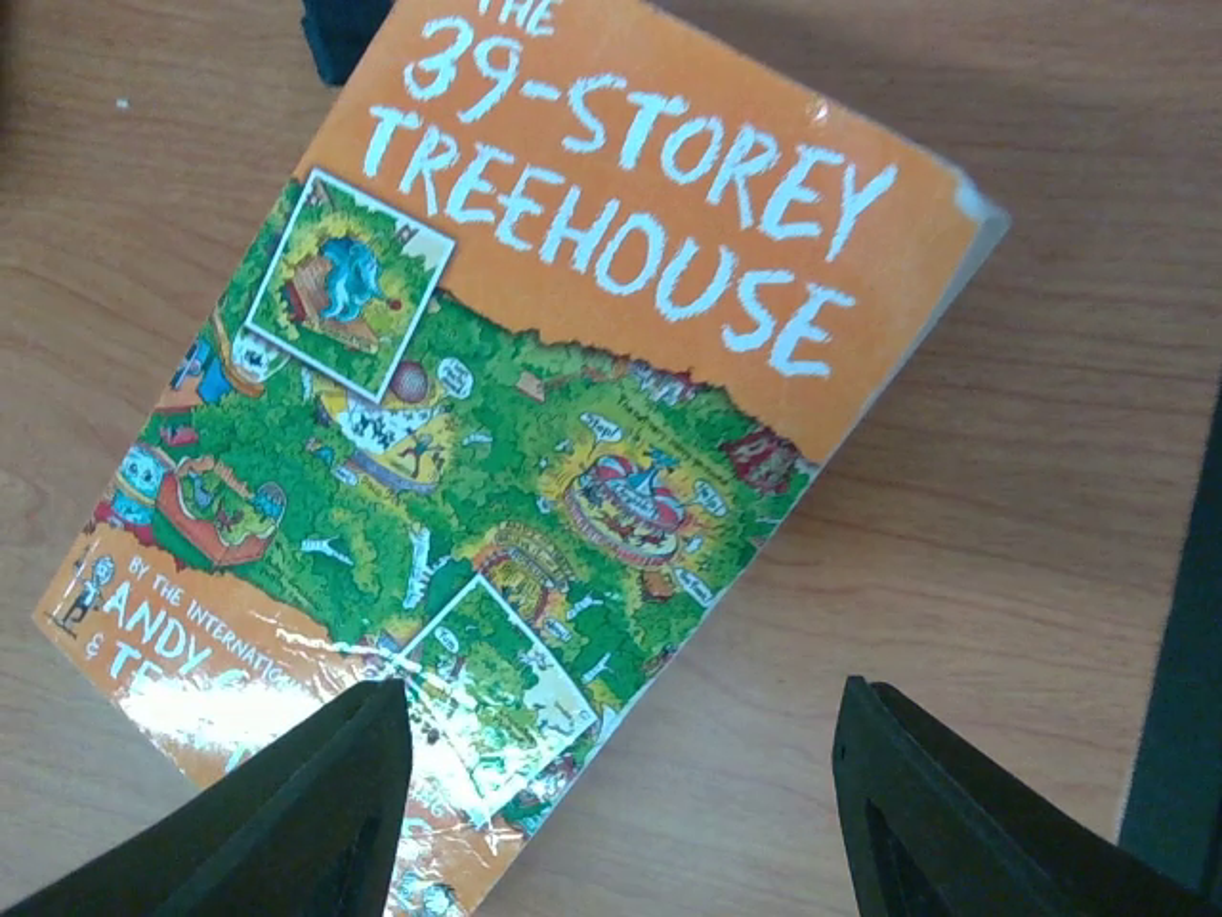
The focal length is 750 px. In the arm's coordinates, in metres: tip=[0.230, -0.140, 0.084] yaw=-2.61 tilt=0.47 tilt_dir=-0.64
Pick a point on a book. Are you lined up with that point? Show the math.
Book: at (583, 281)
Going straight down, the gripper lands at: (670, 629)
Offset right in the picture ≈ -0.019 m
Offset up in the picture ≈ 0.067 m
Picture right, in the arm's axes = (cos(yaw), sin(yaw)) = (cos(-2.61), sin(-2.61)) = (-0.862, -0.507)
Picture up, in the arm's axes = (-sin(yaw), cos(yaw)) = (0.507, -0.862)
Move = offset right × picture right + offset up × picture up = -0.019 × (-0.862, -0.507) + 0.067 × (0.507, -0.862) = (0.050, -0.048) m
New position = tip + move = (0.230, -0.140) + (0.050, -0.048) = (0.280, -0.188) m
Distance to move = √(0.050² + (-0.048)²) = 0.069 m
Lined up (within 0.02 m)? 0.069 ≥ 0.02, so no
